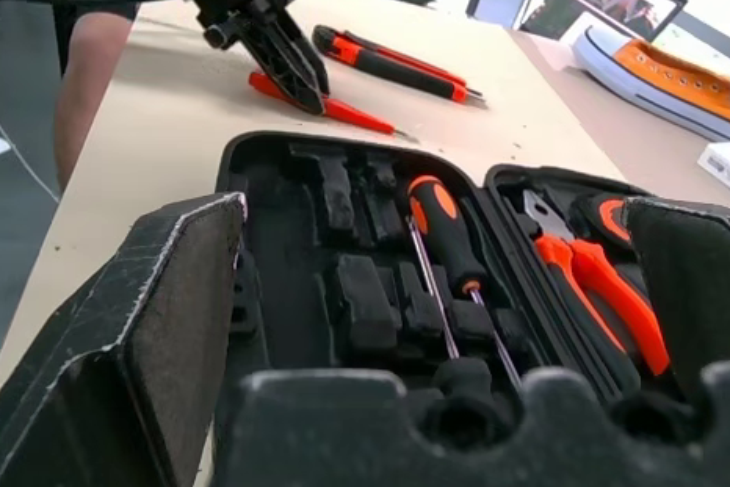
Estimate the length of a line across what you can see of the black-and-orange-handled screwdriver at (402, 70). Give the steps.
Actual span ≈ 16.0 cm
Opposite edges: (313, 36), (483, 101)
Span in pixels = sqrt((483 - 313)^2 + (101 - 36)^2) = 182 px
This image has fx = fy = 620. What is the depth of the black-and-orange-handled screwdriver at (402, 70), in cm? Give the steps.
Depth = focal length * actual span / span in pixels = 620 * 16.0 / 182 = 54.5 cm
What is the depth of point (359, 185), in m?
0.342
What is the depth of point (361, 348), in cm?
24.5
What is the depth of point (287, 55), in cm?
40.2
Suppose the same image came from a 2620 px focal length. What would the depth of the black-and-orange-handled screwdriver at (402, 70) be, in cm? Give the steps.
Depth = focal length * actual span / span in pixels = 2620 * 16.0 / 182 = 230.3 cm
